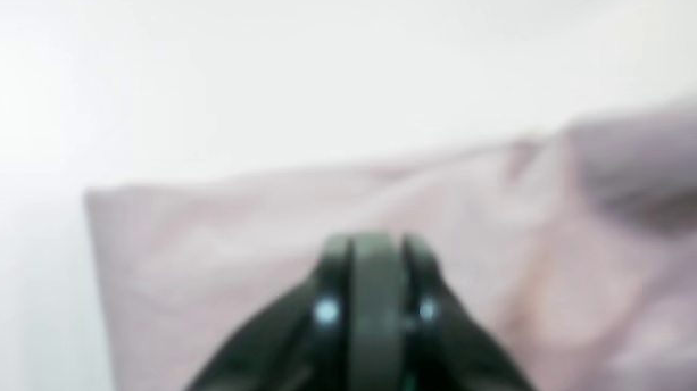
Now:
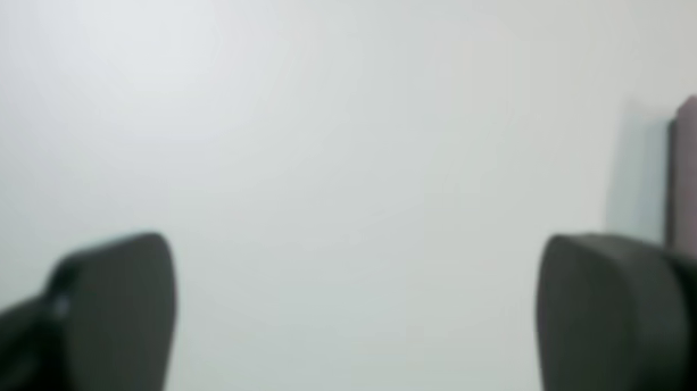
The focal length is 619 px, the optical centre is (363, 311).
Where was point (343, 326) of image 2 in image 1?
out of view
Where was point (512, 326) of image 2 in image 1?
out of view
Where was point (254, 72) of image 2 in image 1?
out of view
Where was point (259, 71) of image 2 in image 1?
out of view
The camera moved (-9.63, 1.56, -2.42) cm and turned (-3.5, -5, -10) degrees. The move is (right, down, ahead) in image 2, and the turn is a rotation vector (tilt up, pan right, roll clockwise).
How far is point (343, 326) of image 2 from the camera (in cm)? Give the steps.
Same point in image 1: out of view, so can't triangulate
Estimated depth ≈ 19.7 cm
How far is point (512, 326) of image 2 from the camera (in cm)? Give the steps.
Same point in image 1: out of view, so can't triangulate
Estimated depth ≈ 20.9 cm
